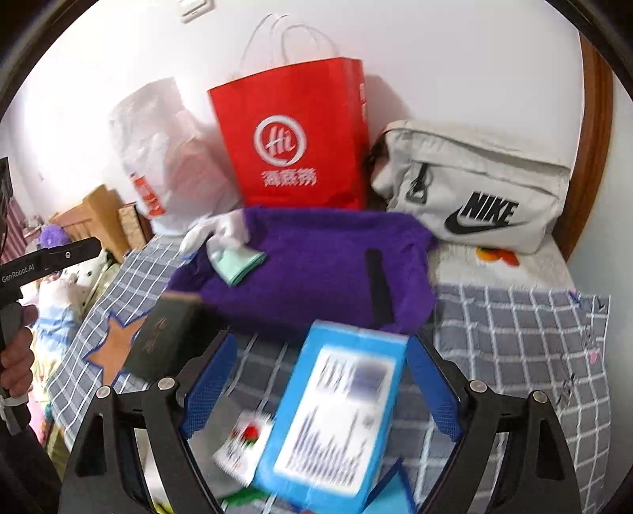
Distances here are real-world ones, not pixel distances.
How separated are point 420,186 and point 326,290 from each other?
203 mm

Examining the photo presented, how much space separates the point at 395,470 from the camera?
15.8 cm

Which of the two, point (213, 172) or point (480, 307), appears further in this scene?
point (213, 172)

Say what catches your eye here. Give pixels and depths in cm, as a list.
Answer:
- dark green box (166,340): 21.7 cm
- pale Nike bag (475,190): 28.0 cm
- purple towel (317,269): 34.5 cm
- white sock (222,233): 36.3 cm
- blurred blue box (336,415): 15.8 cm
- mint-green sock (237,265): 34.7 cm

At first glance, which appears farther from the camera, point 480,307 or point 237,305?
point 237,305

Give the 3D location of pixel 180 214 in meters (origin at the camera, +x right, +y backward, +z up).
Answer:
(-0.270, -0.402, 0.105)

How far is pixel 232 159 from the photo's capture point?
0.38 meters

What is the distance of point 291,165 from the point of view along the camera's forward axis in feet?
1.18

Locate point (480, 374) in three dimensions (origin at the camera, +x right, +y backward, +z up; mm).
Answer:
(167, -198, -111)

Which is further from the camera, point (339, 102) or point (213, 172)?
point (213, 172)

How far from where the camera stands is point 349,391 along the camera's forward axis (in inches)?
6.70

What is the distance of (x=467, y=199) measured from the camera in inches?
11.40

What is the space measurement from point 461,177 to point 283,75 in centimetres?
28.5

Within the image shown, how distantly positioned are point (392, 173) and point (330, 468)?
37.3 centimetres

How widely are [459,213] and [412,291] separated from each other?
148mm

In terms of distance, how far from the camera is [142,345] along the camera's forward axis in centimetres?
21.4

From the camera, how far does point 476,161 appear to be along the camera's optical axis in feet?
0.88

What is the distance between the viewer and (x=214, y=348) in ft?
0.29
